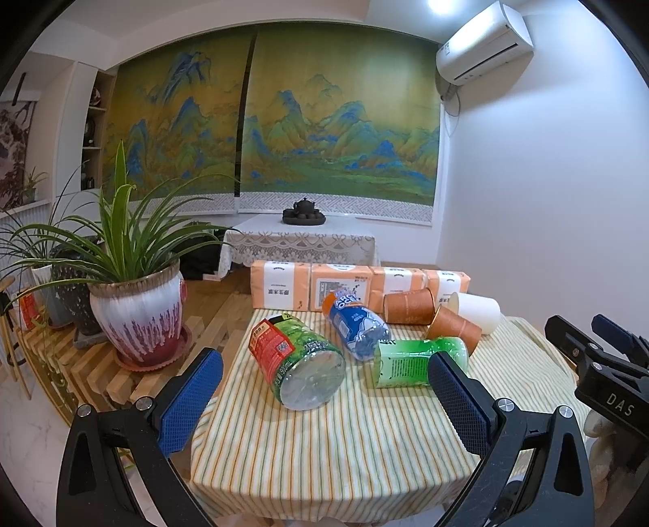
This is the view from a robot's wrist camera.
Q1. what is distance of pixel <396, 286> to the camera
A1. around 46.4 cm

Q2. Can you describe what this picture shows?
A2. Robot grippers reach toward a cloth-covered table holding plastic bottles, paper cups and orange tissue packs, in a room with potted plants and landscape-painted blinds.

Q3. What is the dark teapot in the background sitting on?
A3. The teapot is on a dark tray on top of a table covered with a lace cloth.

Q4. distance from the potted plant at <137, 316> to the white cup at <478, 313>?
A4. around 52.7 cm

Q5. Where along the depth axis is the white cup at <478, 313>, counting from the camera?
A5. around 38.5 cm

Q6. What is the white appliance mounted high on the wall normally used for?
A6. Cooling or heating the room.

